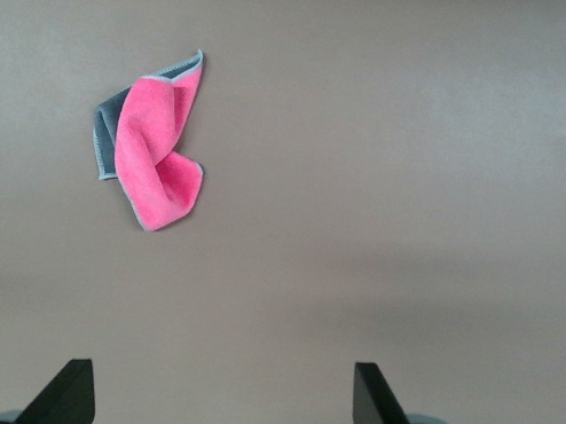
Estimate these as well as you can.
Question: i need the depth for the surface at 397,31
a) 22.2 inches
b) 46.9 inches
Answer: a

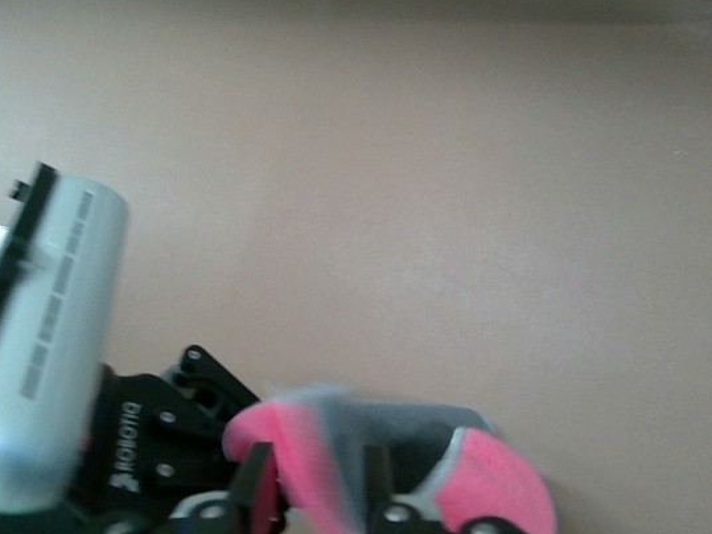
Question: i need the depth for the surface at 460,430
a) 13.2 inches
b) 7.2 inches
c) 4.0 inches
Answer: b

